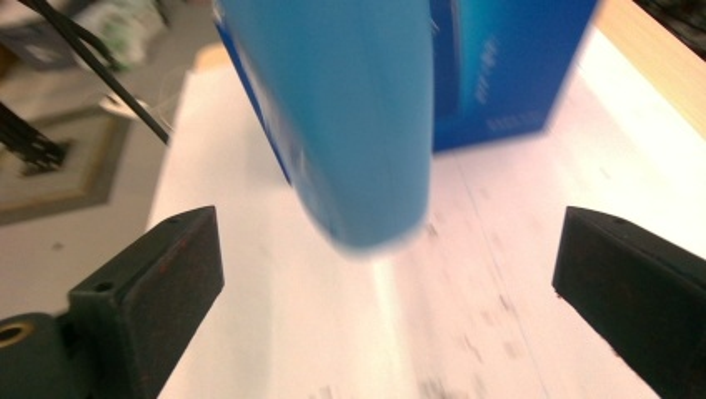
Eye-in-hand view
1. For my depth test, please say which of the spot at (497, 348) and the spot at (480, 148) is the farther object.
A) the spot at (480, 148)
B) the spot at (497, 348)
A) the spot at (480, 148)
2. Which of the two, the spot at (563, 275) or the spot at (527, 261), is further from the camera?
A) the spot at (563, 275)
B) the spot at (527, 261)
B) the spot at (527, 261)
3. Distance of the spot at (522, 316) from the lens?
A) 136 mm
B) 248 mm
B) 248 mm
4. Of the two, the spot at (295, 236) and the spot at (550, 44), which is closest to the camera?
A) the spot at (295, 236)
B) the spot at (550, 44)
B) the spot at (550, 44)
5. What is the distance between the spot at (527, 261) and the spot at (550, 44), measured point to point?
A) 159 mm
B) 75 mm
A) 159 mm
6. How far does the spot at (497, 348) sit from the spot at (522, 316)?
29 mm.
